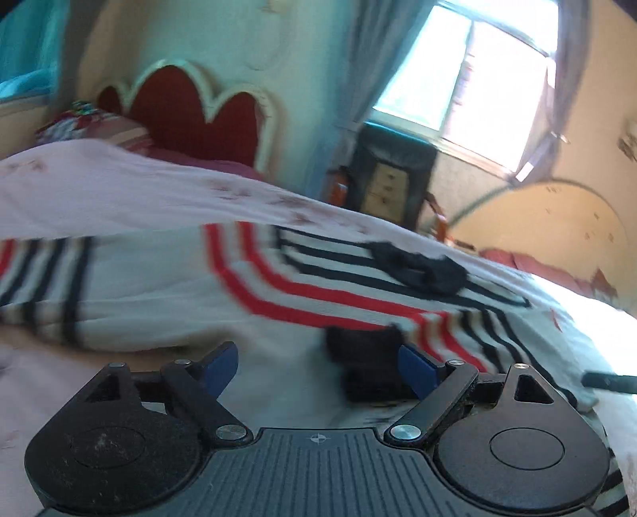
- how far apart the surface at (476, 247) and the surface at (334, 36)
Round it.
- 1.5 m
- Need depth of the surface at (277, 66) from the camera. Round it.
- 1.4 m
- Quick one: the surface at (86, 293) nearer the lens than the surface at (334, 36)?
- Yes
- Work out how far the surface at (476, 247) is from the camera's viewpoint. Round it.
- 1.7 m
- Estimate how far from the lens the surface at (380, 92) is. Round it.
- 1.3 m
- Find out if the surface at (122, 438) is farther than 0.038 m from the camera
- Yes
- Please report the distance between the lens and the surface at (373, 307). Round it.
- 0.3 m
